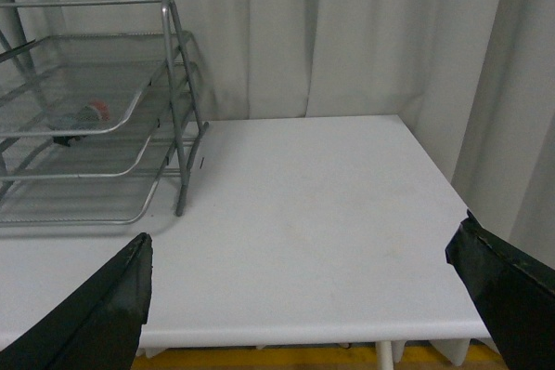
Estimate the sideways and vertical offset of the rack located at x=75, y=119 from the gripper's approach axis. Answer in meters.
Left: 0.236 meters, then down: 0.125 meters.

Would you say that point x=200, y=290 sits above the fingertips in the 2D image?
No.

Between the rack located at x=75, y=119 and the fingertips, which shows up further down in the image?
The fingertips.

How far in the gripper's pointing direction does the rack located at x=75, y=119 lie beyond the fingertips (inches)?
13.3 inches.

